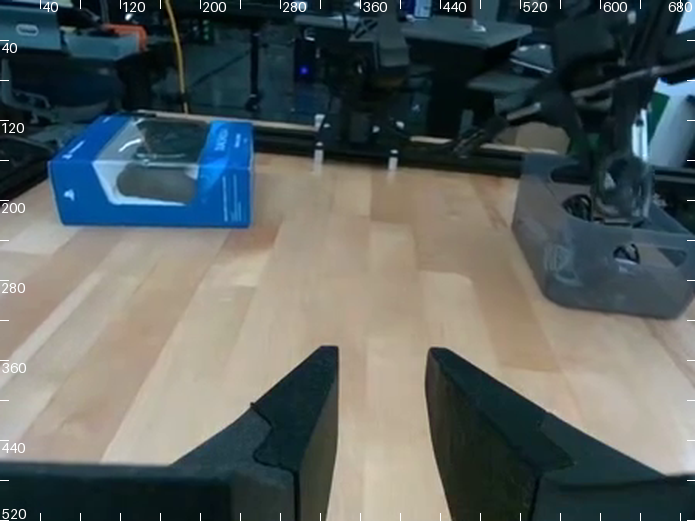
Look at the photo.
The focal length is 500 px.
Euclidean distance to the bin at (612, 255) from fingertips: 0.365 m
